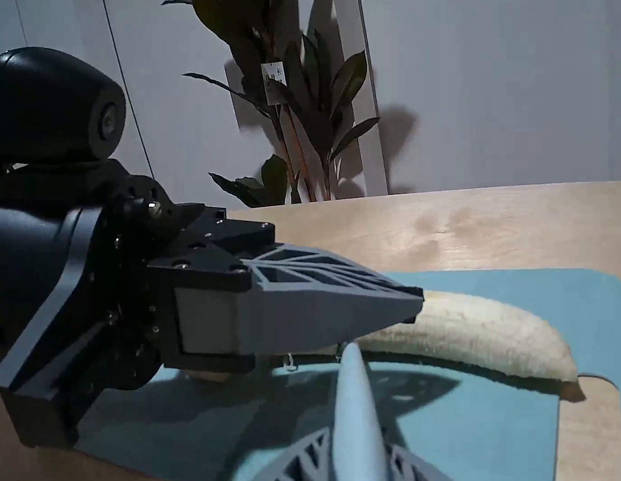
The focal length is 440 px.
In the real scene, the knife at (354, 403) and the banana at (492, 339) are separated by 78 mm, point to point.
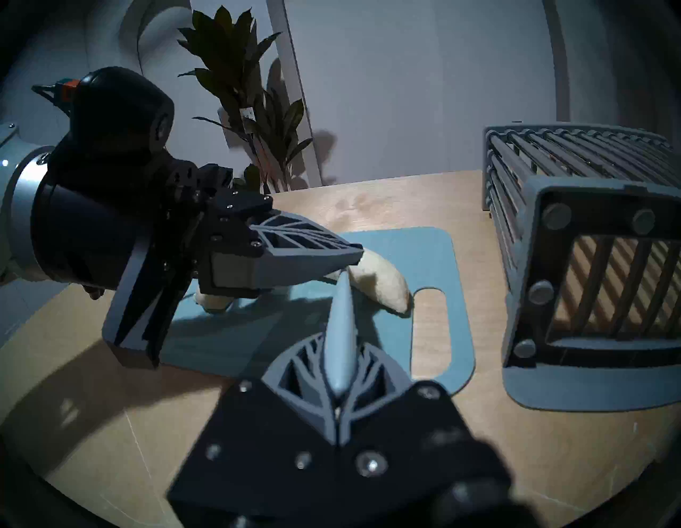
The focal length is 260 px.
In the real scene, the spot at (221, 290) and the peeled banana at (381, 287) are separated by 94 mm, point to point.
